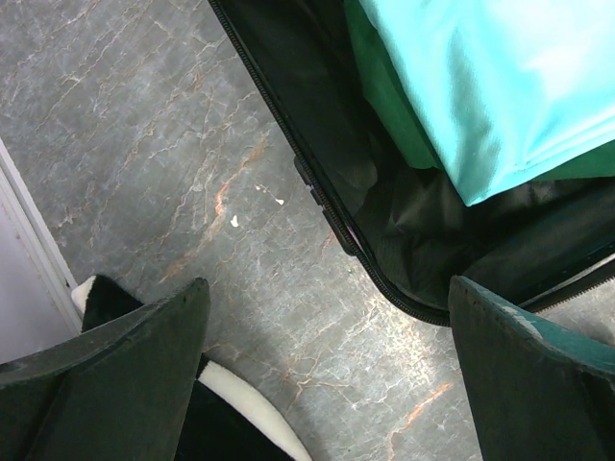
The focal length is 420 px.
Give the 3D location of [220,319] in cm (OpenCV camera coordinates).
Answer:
(-8.2, 8.5, 40.1)

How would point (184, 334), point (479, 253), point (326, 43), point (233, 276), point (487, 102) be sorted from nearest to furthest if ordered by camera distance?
1. point (184, 334)
2. point (487, 102)
3. point (479, 253)
4. point (326, 43)
5. point (233, 276)

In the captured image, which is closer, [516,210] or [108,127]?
[516,210]

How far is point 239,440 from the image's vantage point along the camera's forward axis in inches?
14.65

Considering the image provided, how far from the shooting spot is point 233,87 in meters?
0.377

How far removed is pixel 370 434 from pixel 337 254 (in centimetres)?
17.0

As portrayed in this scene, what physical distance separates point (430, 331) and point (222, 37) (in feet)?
1.045

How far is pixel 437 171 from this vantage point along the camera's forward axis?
320 mm

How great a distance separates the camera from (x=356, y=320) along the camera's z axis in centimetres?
36.9

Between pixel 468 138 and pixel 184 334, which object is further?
pixel 468 138

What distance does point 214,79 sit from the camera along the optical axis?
0.380 meters

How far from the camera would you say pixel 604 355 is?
0.244ft

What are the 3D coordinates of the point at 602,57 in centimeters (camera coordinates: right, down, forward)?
(17.9, -10.5, 23.9)

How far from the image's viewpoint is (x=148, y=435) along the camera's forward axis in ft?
0.336

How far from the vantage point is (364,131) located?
32.3 cm

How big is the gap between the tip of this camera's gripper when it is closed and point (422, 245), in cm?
17.3

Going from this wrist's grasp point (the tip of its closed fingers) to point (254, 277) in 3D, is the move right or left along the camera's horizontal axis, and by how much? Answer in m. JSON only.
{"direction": "left", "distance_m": 0.056}

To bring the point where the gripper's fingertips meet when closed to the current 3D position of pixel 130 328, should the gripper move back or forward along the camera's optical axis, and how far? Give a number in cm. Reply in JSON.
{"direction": "back", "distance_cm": 5.1}

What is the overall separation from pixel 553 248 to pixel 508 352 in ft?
0.612

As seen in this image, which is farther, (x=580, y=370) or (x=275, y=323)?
(x=275, y=323)

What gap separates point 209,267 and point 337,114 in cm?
18.8

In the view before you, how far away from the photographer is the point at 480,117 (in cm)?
24.8

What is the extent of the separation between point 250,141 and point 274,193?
0.052m

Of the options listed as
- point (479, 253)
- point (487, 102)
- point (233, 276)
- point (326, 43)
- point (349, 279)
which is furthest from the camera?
point (233, 276)

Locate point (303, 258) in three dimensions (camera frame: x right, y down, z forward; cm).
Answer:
(-0.4, 2.6, 37.6)

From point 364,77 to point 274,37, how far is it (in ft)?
0.236

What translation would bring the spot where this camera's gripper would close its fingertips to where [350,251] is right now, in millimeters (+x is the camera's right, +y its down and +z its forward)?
(19, -6, 105)
